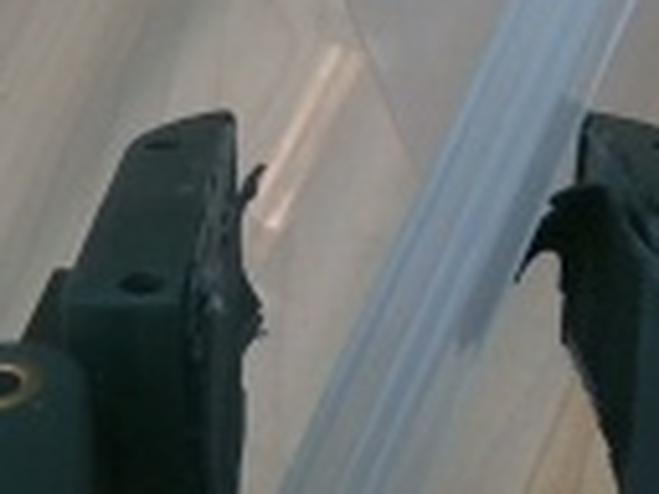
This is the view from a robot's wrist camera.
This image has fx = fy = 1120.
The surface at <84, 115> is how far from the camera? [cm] The depth of the surface at <84, 115> is 20.3cm.
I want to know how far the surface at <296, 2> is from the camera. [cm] Seen from the camera, the surface at <296, 2> lies at a depth of 20.2cm.
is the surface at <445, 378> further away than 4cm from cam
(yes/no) yes
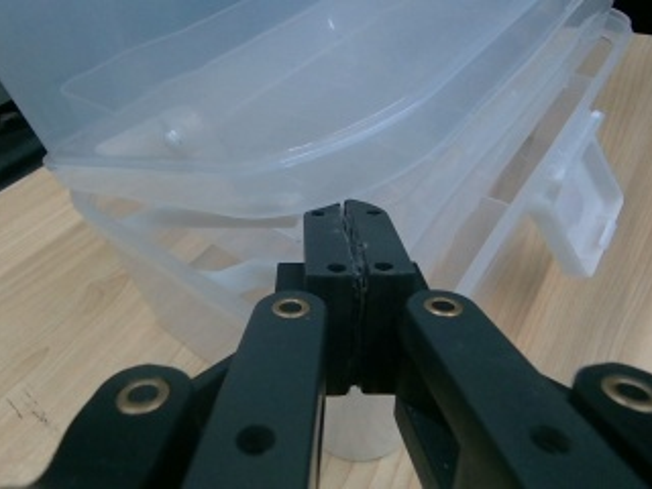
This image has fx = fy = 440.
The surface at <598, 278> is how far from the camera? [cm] The depth of the surface at <598, 278> is 27.5cm.
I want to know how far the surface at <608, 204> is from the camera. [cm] Seen from the camera, the surface at <608, 204> lies at a depth of 23.8cm.
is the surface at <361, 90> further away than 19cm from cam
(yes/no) yes
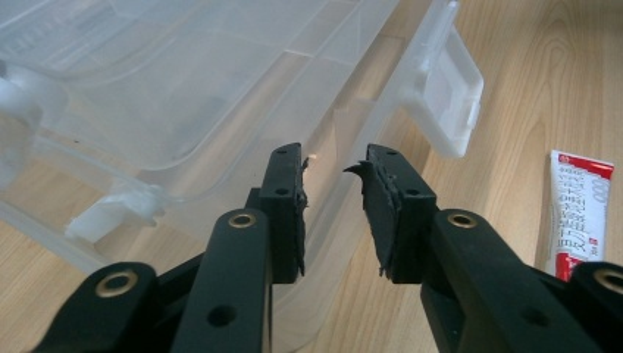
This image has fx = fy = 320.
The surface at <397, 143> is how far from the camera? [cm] The depth of the surface at <397, 143> is 24.3cm.
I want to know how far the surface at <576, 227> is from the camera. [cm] Seen from the camera, the surface at <576, 227> lies at a depth of 17.4cm.
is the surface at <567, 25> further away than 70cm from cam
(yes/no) no
